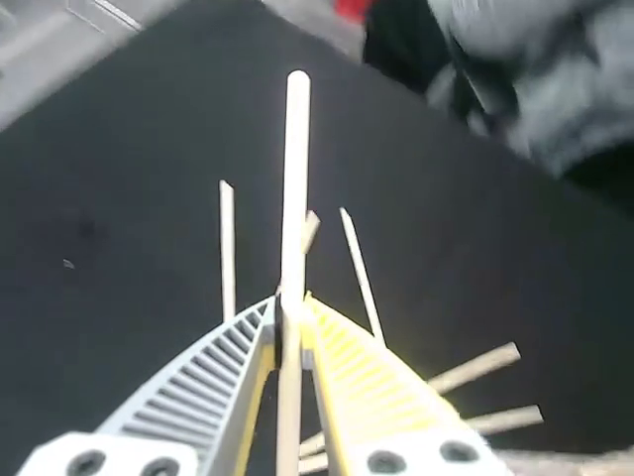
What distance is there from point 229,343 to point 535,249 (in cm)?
37.9

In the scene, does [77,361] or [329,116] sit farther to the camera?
[329,116]

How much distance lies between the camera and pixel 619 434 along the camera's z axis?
13.90 inches

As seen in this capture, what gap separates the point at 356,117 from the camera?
45.2cm

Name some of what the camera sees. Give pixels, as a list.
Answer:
- single chopstick (295,178)

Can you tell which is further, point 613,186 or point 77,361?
point 613,186

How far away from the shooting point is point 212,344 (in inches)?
4.17

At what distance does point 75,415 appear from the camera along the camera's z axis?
0.329 meters

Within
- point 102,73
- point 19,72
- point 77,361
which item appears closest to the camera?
point 77,361

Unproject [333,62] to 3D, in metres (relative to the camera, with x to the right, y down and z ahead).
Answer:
(0.029, -0.179, 0.476)

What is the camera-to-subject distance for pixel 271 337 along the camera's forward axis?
119 mm

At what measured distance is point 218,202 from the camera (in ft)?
1.329

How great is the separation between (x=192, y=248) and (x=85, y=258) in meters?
0.087

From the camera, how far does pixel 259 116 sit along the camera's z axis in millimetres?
444

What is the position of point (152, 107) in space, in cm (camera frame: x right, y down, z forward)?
(-14.9, -12.1, 43.6)

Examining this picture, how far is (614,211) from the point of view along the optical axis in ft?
1.419

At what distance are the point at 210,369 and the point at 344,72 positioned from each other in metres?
0.427

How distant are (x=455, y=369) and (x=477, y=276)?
85mm
